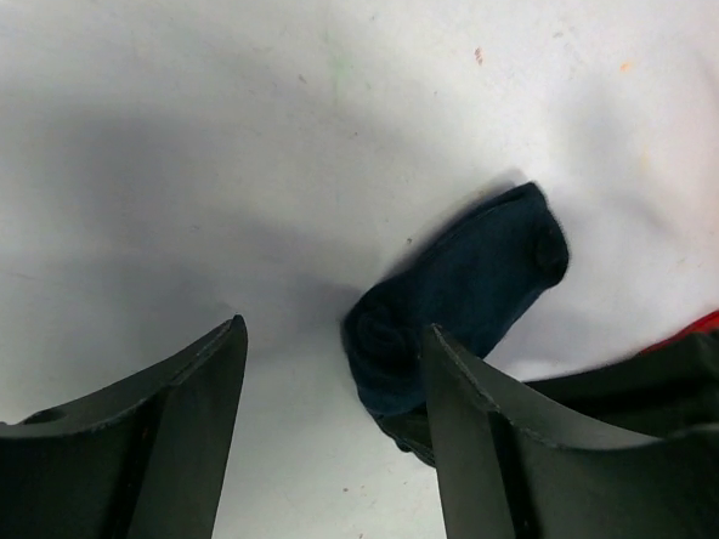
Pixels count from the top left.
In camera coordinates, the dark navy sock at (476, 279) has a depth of 0.210 meters.
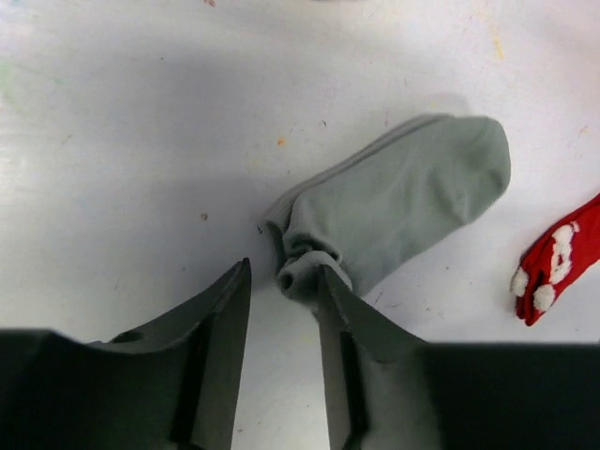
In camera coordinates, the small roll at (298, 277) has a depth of 0.156 meters.
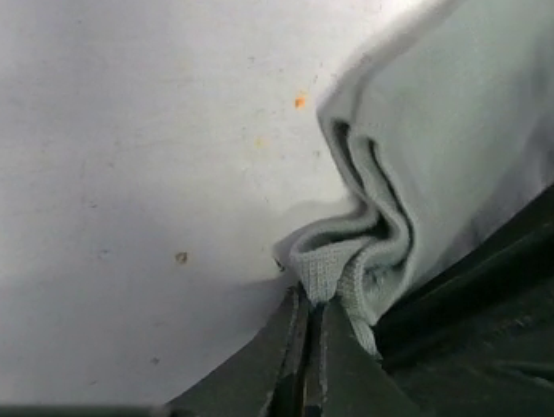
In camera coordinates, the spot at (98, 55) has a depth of 0.116 meters.
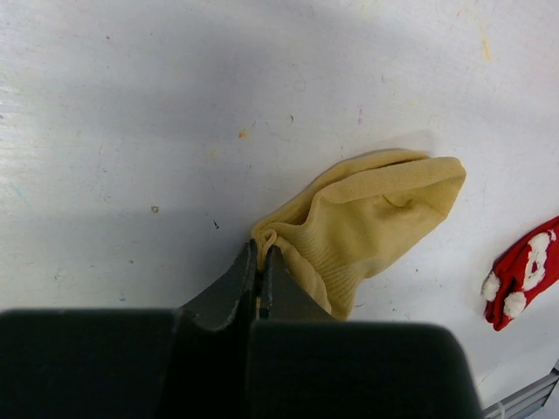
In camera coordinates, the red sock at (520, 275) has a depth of 0.269 meters.
